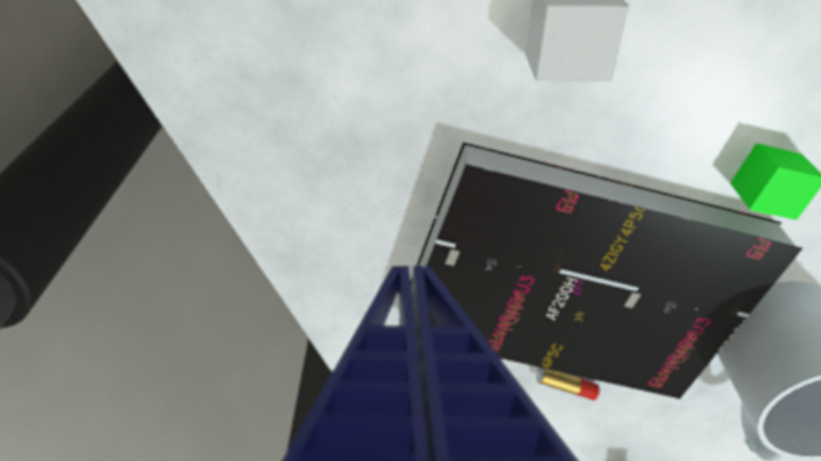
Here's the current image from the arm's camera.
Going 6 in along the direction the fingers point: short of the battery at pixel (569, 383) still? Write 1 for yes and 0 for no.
1
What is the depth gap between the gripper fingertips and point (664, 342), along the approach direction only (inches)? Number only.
9.0
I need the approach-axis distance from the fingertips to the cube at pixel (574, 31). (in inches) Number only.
9.1
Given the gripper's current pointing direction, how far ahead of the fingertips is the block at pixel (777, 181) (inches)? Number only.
9.0
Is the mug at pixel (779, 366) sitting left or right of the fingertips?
right
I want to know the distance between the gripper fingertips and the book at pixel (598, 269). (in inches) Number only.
13.4
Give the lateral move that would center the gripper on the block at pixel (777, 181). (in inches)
right 9.2
